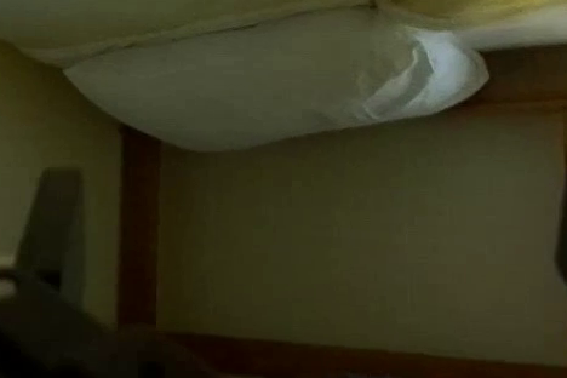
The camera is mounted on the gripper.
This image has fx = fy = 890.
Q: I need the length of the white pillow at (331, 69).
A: 0.64 m.
